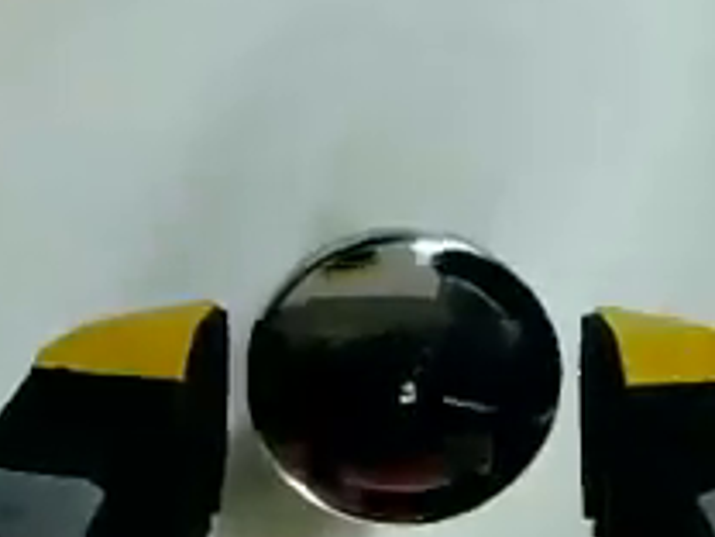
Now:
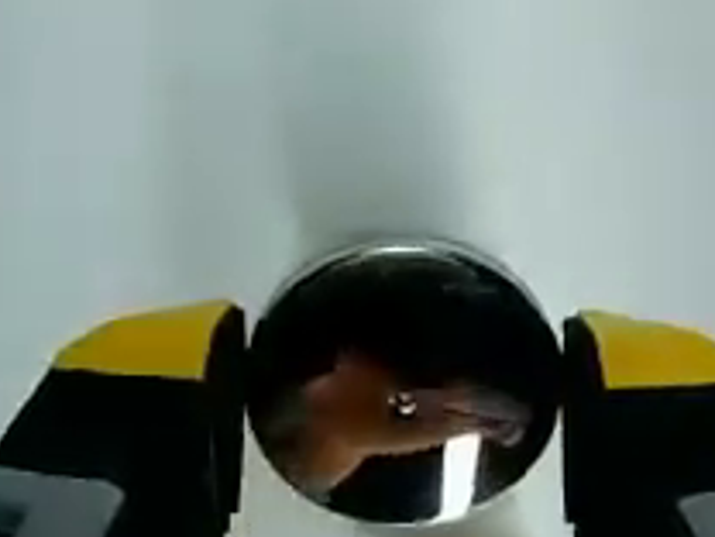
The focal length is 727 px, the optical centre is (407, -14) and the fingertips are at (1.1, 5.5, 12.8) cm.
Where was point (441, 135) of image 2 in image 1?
[476, 228]
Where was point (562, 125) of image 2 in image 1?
[595, 272]
